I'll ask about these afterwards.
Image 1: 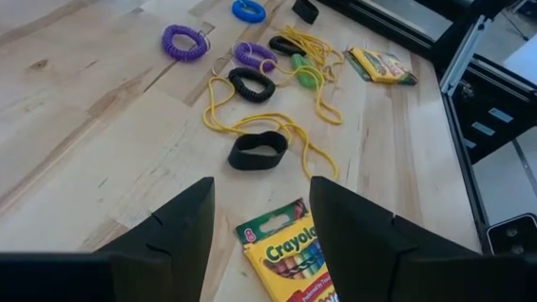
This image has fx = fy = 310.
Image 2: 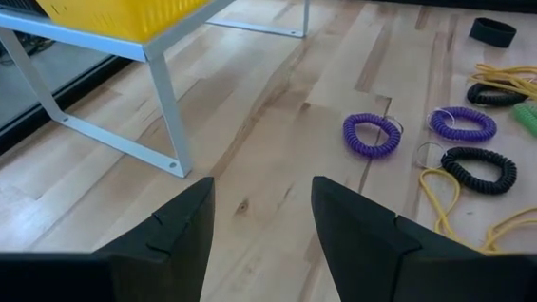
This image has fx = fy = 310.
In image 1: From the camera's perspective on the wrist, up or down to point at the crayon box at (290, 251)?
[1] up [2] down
2
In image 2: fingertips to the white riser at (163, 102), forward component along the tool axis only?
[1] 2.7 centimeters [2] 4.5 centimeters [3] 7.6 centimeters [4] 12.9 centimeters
4
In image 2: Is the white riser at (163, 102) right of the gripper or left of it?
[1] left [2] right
1
